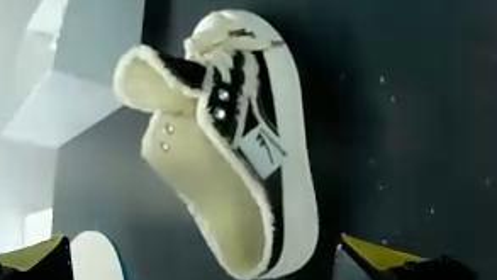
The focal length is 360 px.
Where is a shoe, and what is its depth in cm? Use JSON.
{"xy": [230, 125], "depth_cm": 25.4}
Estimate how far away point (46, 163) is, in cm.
154.3
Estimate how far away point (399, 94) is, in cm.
23.7
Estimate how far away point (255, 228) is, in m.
0.261
